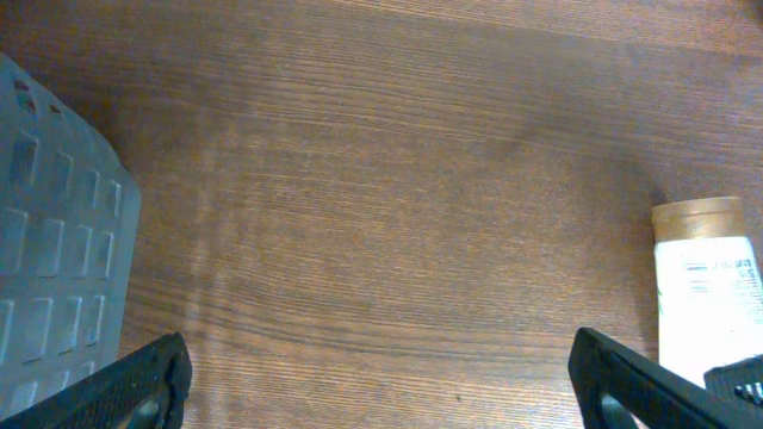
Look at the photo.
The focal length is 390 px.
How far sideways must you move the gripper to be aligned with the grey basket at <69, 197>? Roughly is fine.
My estimate is 0.16 metres left.
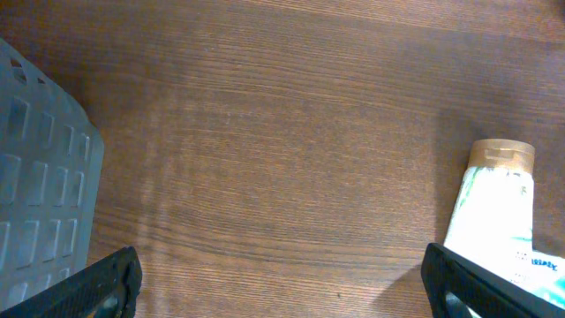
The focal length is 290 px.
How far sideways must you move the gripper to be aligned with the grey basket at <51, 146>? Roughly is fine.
My estimate is 0.16 metres left.
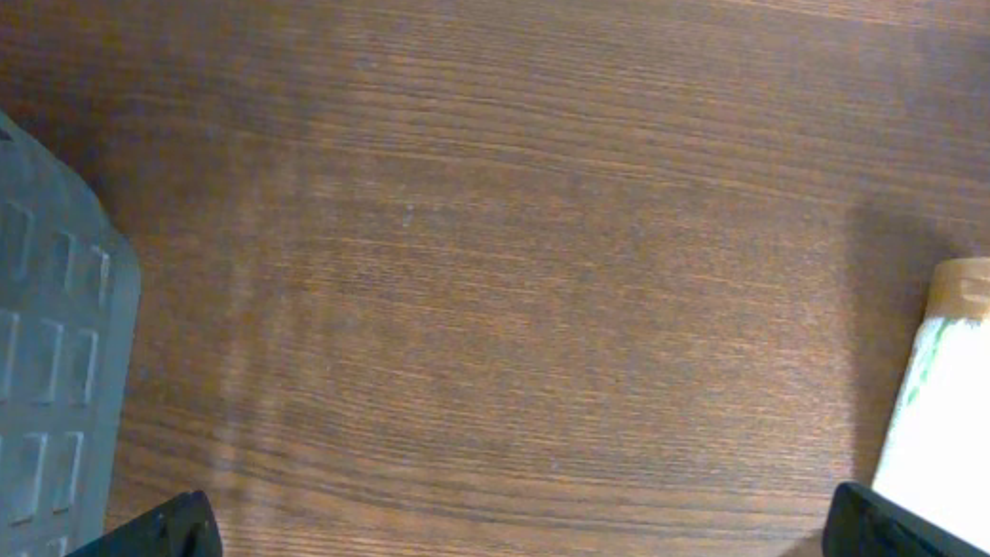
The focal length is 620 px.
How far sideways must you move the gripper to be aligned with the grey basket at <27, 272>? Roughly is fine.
My estimate is 0.16 metres left.
